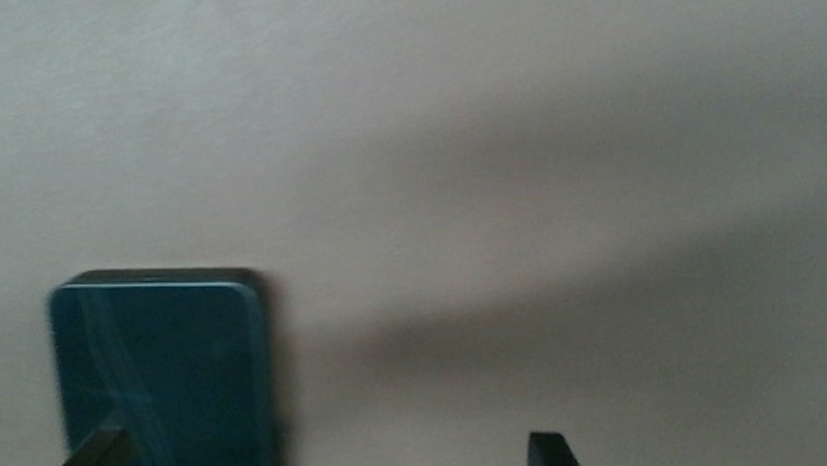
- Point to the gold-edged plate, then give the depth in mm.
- The camera can't see the gold-edged plate from here.
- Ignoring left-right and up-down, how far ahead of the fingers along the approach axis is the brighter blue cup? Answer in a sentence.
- I don't see the brighter blue cup anywhere in the frame.
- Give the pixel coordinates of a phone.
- [166, 386]
